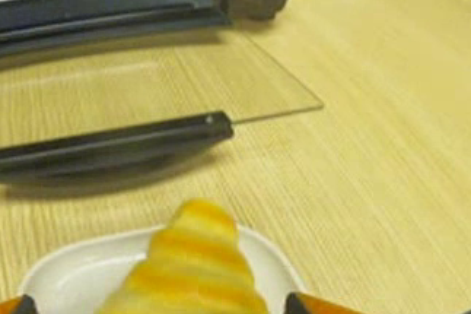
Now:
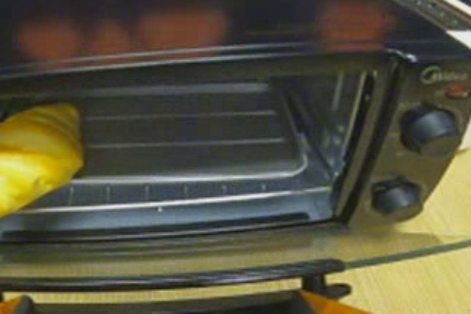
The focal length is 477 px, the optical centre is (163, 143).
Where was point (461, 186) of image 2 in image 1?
[328, 16]
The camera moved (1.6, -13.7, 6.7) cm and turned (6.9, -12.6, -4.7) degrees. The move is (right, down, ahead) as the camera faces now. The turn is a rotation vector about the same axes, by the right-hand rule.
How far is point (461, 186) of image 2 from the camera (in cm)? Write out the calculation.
Same point in image 1: (328, 16)
Lens distortion: too large to triangulate
Depth ≈ 40.5 cm
